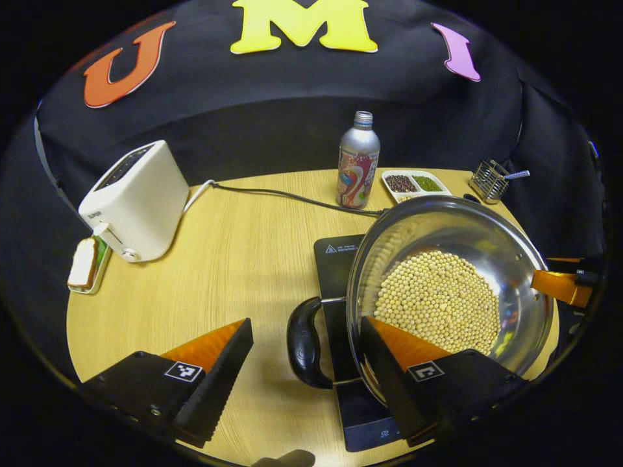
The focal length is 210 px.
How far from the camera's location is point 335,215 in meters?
0.37

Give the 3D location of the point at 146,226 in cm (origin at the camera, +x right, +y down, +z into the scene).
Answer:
(-24.8, -1.3, 24.2)

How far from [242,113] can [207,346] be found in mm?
491

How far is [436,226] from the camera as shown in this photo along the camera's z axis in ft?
0.67

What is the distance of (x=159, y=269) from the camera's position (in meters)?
0.28

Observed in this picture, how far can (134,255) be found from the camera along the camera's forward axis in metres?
0.25

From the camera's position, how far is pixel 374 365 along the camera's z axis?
97 mm

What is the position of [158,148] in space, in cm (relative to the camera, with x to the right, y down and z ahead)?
(-27.3, -17.4, 26.5)

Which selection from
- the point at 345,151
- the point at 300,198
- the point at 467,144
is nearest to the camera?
the point at 345,151

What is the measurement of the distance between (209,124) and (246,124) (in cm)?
9.3

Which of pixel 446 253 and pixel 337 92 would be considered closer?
pixel 446 253

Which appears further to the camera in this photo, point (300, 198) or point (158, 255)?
point (300, 198)

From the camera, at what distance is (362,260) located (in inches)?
5.98

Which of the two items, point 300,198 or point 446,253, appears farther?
point 300,198

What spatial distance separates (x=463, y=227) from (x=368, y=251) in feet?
0.47

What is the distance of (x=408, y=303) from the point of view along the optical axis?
184 mm

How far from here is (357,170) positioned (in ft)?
1.01

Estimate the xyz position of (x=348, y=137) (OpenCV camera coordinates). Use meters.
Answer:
(0.055, -0.163, 0.276)

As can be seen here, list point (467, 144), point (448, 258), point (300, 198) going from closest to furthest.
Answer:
point (448, 258) < point (300, 198) < point (467, 144)

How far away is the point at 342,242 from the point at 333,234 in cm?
8.3

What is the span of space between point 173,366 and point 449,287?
25.8cm

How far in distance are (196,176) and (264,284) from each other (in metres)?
0.41

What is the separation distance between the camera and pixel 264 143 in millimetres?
455
